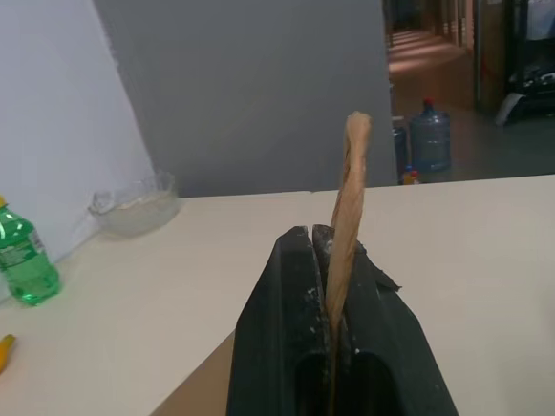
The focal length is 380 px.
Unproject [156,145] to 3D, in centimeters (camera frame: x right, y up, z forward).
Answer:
(-26.8, 13.8, 83.5)

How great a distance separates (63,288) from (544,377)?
1.924 ft

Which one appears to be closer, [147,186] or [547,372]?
[547,372]

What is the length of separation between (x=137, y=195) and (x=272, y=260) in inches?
29.79

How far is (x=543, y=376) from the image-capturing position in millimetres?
271

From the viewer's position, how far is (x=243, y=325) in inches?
2.58

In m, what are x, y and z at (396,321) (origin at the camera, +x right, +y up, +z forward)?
(0.020, -0.019, 0.062)

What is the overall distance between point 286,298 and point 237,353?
0.47 inches

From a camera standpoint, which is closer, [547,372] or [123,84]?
[547,372]

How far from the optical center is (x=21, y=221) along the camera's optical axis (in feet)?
1.671

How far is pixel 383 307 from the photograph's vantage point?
2.49 inches

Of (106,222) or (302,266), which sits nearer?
(302,266)

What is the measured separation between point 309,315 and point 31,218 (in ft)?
2.206

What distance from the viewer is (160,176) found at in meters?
0.795

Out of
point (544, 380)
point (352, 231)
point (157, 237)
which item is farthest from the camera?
point (157, 237)

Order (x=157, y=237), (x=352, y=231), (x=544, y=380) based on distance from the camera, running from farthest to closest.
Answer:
1. (x=157, y=237)
2. (x=544, y=380)
3. (x=352, y=231)

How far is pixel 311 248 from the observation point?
7.7 cm

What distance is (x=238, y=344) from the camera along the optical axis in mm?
63

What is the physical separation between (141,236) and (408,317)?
2.157ft

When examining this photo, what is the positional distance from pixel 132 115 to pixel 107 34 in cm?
16.3

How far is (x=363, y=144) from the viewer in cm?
6.9

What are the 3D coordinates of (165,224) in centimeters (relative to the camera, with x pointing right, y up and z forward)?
(-20.3, -3.0, 68.7)

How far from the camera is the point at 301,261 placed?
7.2cm
